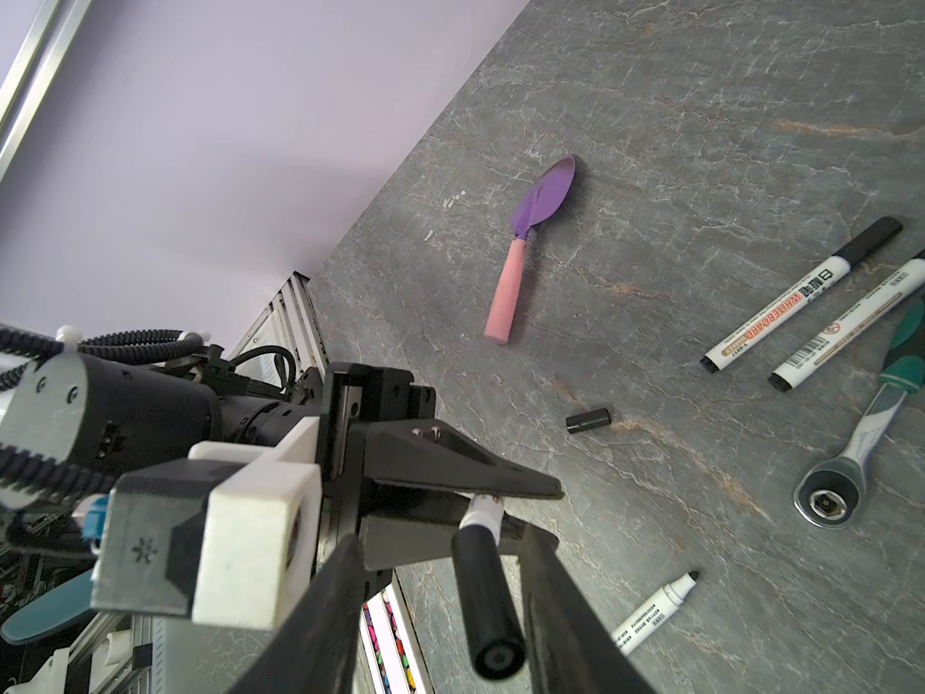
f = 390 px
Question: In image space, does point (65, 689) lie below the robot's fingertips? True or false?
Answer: true

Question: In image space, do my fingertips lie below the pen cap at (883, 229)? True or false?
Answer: true

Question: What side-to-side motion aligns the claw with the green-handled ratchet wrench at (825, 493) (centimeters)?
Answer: right 21.0

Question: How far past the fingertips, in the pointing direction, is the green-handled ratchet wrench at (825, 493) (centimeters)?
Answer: 9.3

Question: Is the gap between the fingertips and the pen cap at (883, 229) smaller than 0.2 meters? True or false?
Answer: false

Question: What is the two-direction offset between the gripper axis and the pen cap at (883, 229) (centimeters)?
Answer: right 28.6 / up 3.4

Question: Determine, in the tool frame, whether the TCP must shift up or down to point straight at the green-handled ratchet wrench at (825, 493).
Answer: down

